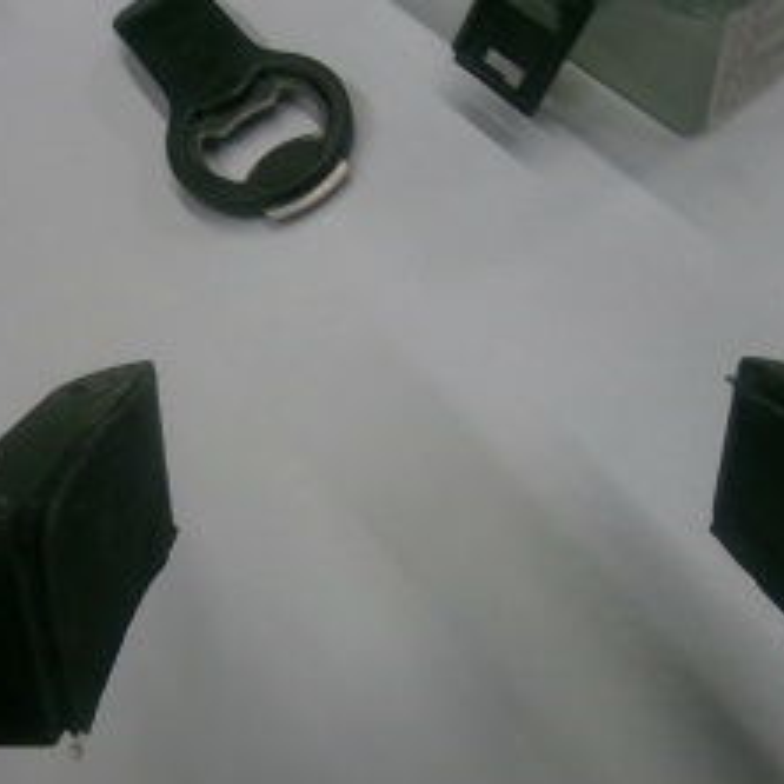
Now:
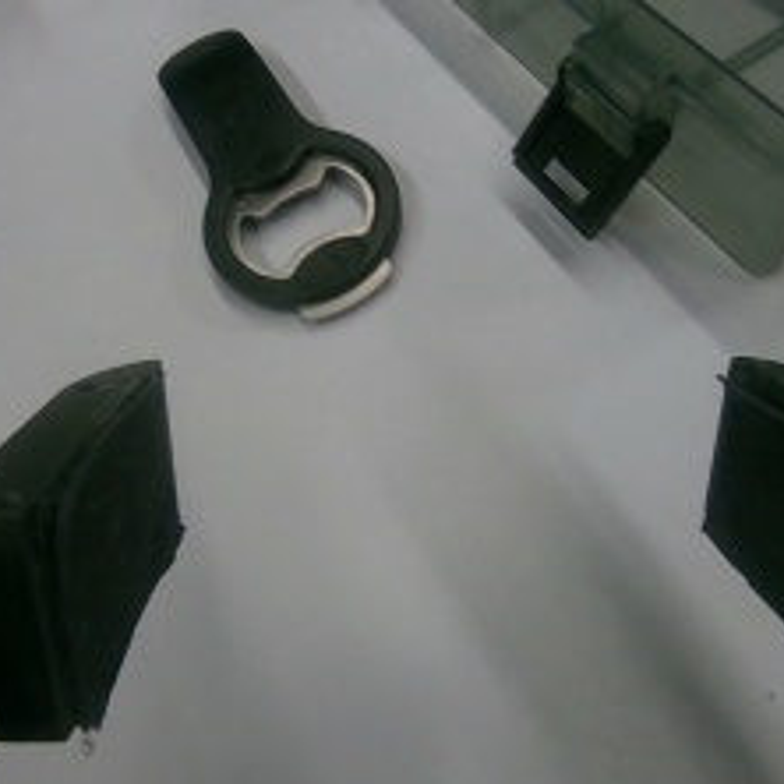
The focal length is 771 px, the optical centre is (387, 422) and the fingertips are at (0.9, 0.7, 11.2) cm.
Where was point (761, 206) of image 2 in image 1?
[678, 65]
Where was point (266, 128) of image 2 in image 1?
[220, 56]
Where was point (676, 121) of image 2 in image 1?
out of view
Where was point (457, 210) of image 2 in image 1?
[404, 110]
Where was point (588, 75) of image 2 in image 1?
out of view
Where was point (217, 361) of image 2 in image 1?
[187, 275]
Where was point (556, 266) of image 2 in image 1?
[501, 150]
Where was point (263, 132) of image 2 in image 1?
[217, 59]
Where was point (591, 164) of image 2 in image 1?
[524, 45]
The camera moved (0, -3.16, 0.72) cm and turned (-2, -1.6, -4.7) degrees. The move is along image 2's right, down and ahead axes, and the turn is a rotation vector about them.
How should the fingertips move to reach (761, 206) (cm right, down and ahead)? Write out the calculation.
Match in image 1: (678, 65)
Lens distortion: small
Corrected for the turn = (678, 65) rotated by (2, 1.6, 4.7) degrees = (738, 54)
Shift in y = 54 - 206 = -152 px
Pixels from centre = 54 - 422 = -368 px
Depth = (focal length * move down - pixels from centre * move ahead) / shift = (771 * (-3.16) - (-368) * 0.72) / (-152) = (-2436.36 - (-264.96)) / (-152) = -2171.4 / (-152) = 14.3 cm
Right of the camera = (x - centre x) * depth / focal length = (761 - 387) * 14.3 / 771 = 6.9 cm
Down from the camera = (y - centre y) * depth / focal length = (206 - 422) * 14.3 / 771 = -4.0 cm
Offset = (right, down, depth) - fingertips = (6.9, -4.0, 14.3) - (0.9, 0.7, 11.2) = (6.0, -4.7, 3.1) cm
Between the fingers? no
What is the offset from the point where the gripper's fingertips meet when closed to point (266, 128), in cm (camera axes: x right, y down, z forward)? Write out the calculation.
Match in image 1: (220, 56)
Lens distortion: small
Corrected for the turn = (220, 56) rotated by (2, 1.6, 4.7) degrees = (272, 13)
Shift in y = 13 - 128 = -115 px
Pixels from centre = 13 - 422 = -409 px
Depth = (focal length * move down - pixels from centre * move ahead) / shift = (771 * (-3.16) - (-409) * 0.72) / (-115) = (-2436.36 - (-294.48)) / (-115) = -2141.88 / (-115) = 18.6 cm
Right of the camera = (x - centre x) * depth / focal length = (266 - 387) * 18.6 / 771 = -2.9 cm
Down from the camera = (y - centre y) * depth / focal length = (128 - 422) * 18.6 / 771 = -7.1 cm
Offset = (right, down, depth) - fingertips = (-2.9, -7.1, 18.6) - (0.9, 0.7, 11.2) = (-3.8, -7.8, 7.4) cm
Between the fingers? no
